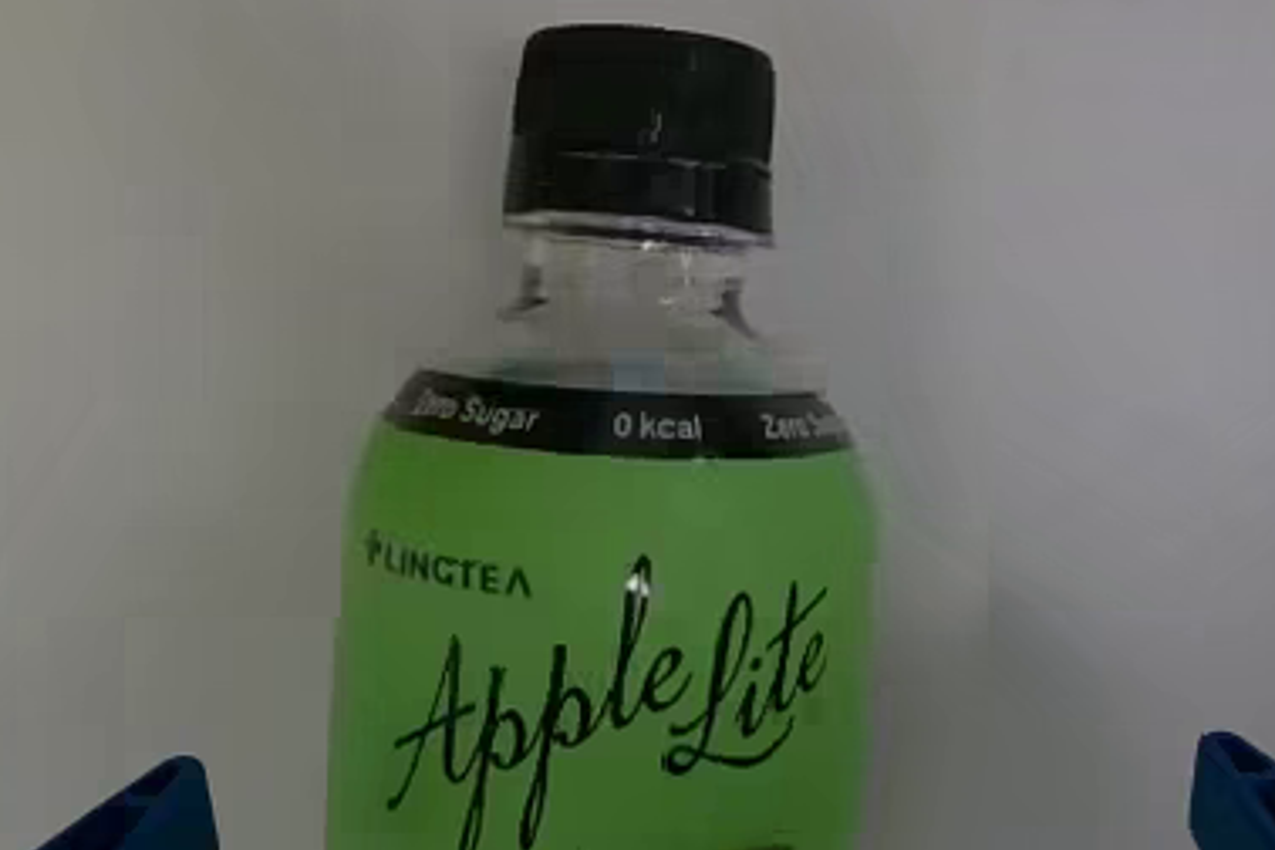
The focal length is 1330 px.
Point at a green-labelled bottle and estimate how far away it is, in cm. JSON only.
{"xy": [588, 838], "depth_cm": 12.9}
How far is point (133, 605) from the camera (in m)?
0.20
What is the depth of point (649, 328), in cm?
14.0
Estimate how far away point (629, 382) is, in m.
0.13
